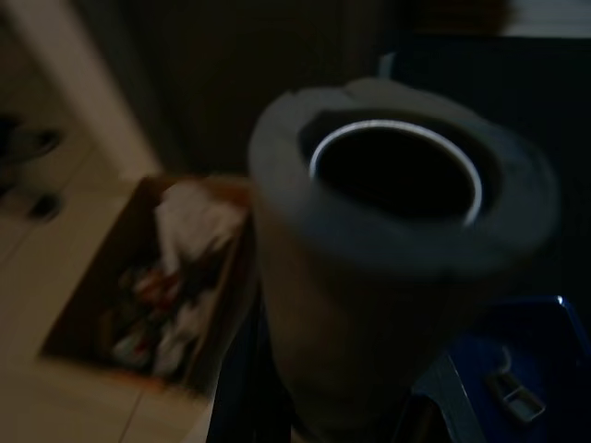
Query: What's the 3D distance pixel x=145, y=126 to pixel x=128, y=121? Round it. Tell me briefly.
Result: Roughly 5 centimetres in a straight line.
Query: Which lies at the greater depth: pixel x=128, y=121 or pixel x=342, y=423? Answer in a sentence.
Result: I think pixel x=128, y=121.
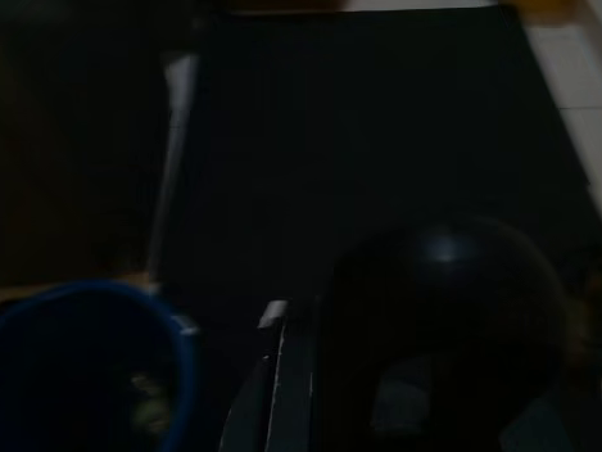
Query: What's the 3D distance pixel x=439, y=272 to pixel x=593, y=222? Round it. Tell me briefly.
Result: Roughly 104 centimetres in a straight line.
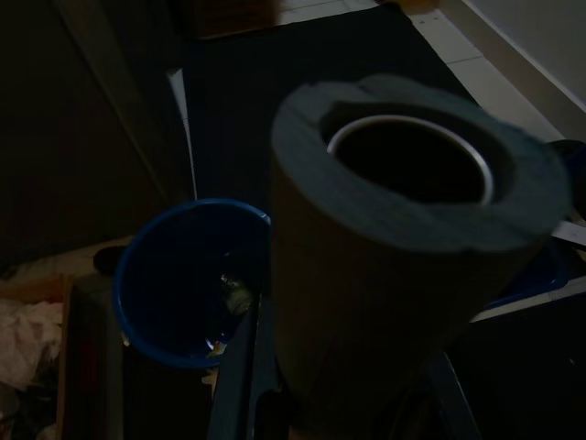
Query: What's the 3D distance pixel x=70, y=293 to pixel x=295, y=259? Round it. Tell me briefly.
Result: Roughly 81 centimetres in a straight line.
